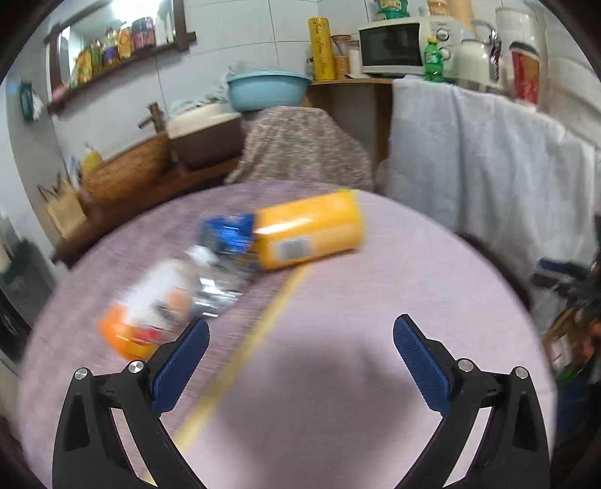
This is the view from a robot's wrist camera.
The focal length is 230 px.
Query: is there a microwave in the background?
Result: yes, there is
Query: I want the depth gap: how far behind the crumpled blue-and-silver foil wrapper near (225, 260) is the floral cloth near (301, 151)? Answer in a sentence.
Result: The depth of the floral cloth near (301, 151) exceeds that of the crumpled blue-and-silver foil wrapper near (225, 260) by 53.4 centimeters.
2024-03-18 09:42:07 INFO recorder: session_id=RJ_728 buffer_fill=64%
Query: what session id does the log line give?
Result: the session id is RJ_728.
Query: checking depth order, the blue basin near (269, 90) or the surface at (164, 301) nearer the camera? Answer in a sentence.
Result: From the camera's viewpoint, the closer of the blue basin near (269, 90) and the surface at (164, 301) is the surface at (164, 301).
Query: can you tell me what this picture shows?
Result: a gripper's two dark jaws with blue pads reach over a cloth-covered table holding a yellow cylinder and some shiny packets, with a cluttered kitchen behind.
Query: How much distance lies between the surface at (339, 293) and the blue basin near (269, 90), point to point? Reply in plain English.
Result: Straight-line distance, the surface at (339, 293) to the blue basin near (269, 90): 74.1 centimeters.
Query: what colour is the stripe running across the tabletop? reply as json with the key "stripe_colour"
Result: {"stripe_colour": "yellow"}
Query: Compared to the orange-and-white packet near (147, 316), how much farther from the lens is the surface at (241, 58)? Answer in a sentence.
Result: The additional distance from the camera to the surface at (241, 58), beyond the orange-and-white packet near (147, 316), is 62.0 centimeters.
